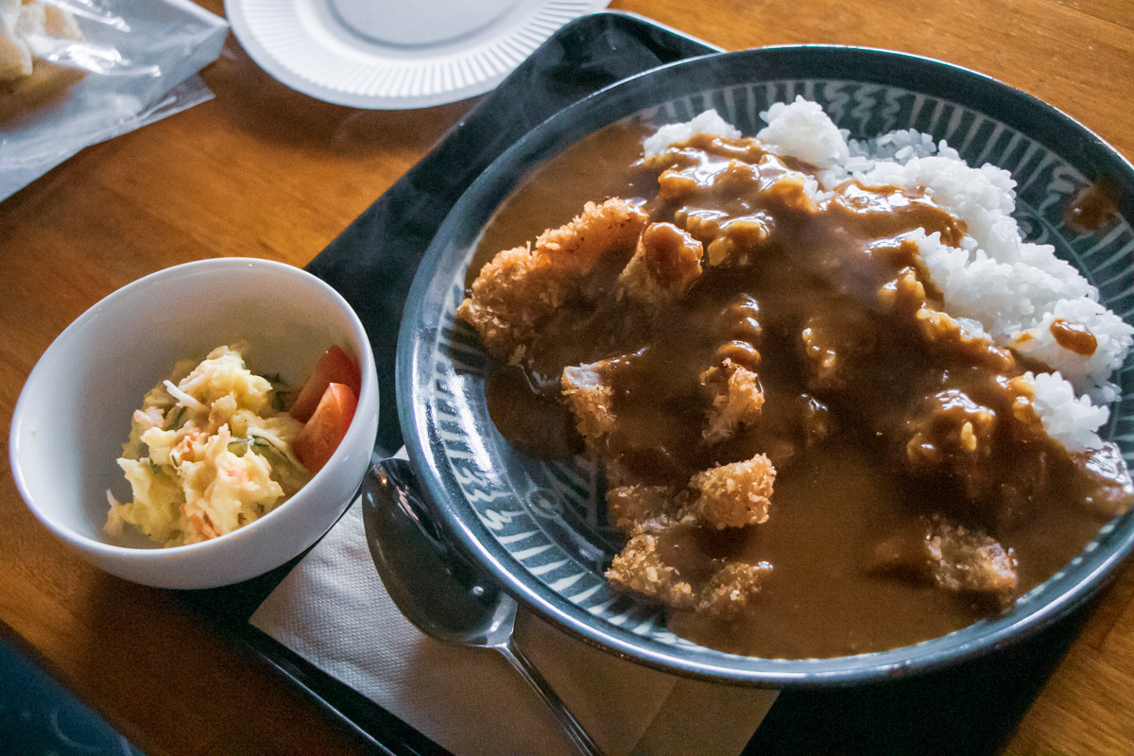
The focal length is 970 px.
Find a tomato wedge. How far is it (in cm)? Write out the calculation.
Position in the image: (325, 426)
Endpoints: (304, 466), (347, 386)
Size in the image = √((347 - 304)² + (466 - 386)²) = 91 px
Actual size ≈ 2.7 cm
Distance from the camera = focal length × actual size / size in the image = 970 × 2.7 / 91 = 28.8 cm
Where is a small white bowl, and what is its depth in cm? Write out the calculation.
Position in the image: (138, 359)
Endpoints: (29, 502), (352, 312)
Size in the image = √((352 - 29)² + (502 - 312)²) = 375 px
Actual size ≈ 11.4 cm
Distance from the camera = focal length × actual size / size in the image = 970 × 11.4 / 375 = 29.5 cm
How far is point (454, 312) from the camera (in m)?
0.311
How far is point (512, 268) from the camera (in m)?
0.302
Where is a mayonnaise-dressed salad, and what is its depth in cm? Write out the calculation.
Position in the image: (221, 449)
Endpoints: (108, 515), (355, 374)
Size in the image = √((355 - 108)² + (515 - 374)²) = 284 px
Actual size ≈ 8.1 cm
Distance from the camera = focal length × actual size / size in the image = 970 × 8.1 / 284 = 27.7 cm
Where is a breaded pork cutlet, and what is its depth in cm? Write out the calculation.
Position in the image: (545, 274)
Endpoints: (477, 329), (634, 204)
Size in the image = √((634 - 477)² + (329 - 204)²) = 201 px
Actual size ≈ 6.3 cm
Distance from the camera = focal length × actual size / size in the image = 970 × 6.3 / 201 = 30.4 cm
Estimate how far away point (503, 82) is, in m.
0.398
